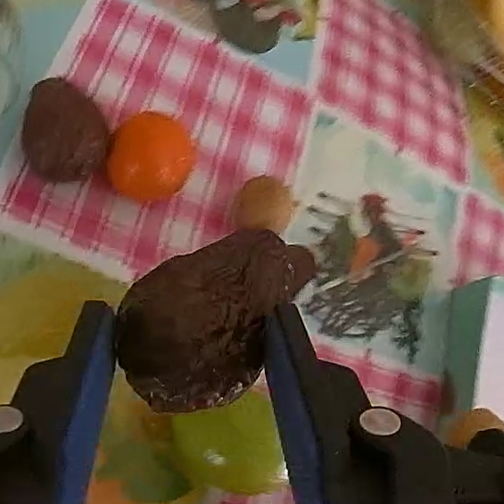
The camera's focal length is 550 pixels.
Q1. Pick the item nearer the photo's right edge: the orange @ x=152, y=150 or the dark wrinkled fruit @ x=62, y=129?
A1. The orange.

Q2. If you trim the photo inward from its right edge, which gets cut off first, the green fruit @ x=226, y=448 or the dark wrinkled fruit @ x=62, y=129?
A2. The green fruit.

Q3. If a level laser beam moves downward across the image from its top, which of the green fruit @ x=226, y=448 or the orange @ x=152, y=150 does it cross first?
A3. The orange.

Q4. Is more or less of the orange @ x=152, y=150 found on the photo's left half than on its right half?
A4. More.

